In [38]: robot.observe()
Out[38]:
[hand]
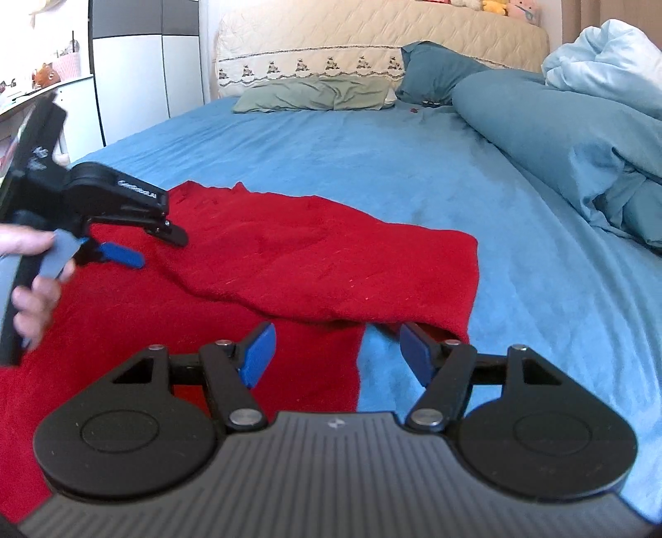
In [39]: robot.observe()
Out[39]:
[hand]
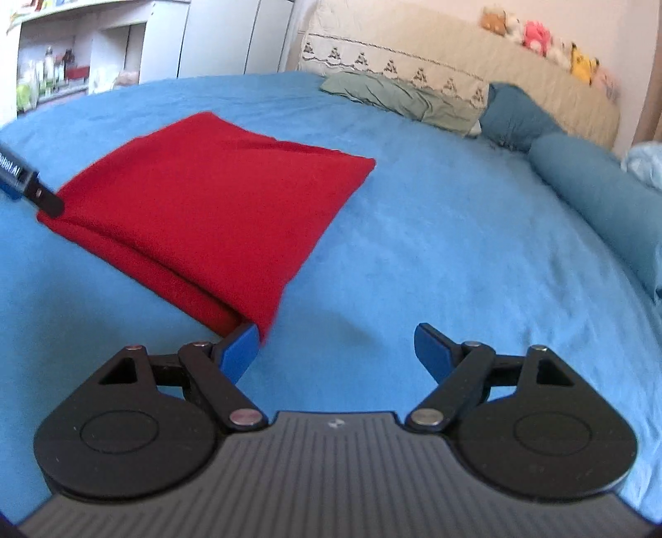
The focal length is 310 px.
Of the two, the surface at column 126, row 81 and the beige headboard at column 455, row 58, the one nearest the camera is the surface at column 126, row 81.
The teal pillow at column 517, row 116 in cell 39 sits 116.3 centimeters from the camera.
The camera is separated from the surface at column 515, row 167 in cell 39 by 86.8 centimeters.
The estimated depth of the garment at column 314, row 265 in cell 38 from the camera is 25.6 centimeters.
